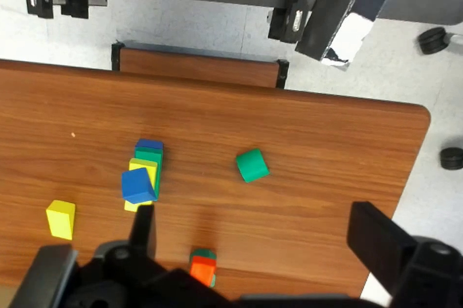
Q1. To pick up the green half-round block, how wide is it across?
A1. Around 0.031 meters.

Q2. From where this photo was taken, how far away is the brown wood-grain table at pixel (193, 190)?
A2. Around 0.462 meters.

